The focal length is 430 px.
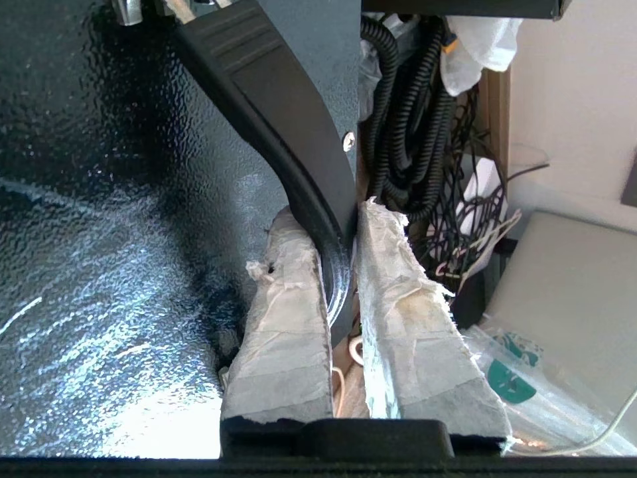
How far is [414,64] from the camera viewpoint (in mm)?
545

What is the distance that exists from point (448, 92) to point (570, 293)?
593 mm

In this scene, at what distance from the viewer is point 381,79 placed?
526 mm

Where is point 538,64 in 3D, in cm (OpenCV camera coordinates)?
(41.2, -32.7, 81.4)

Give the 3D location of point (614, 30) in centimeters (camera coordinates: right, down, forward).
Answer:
(48.4, -34.1, 71.7)

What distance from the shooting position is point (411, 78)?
21.57 inches

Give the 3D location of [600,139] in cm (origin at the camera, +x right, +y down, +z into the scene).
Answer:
(54.2, -19.3, 84.2)

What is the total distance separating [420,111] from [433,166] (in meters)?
0.108

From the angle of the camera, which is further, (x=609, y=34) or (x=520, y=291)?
(x=520, y=291)

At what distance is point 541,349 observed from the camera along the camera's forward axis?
896 millimetres

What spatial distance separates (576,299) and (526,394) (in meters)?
0.330

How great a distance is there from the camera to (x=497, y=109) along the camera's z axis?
883mm

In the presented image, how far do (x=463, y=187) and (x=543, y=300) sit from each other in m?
0.336

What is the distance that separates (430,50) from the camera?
540mm

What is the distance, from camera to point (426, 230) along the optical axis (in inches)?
34.35

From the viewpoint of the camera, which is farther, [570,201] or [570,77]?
[570,201]

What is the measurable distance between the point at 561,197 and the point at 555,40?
0.362 metres

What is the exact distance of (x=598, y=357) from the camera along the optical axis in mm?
860

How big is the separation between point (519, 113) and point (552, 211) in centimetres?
27.5

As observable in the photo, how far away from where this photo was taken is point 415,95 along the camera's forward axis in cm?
56.5
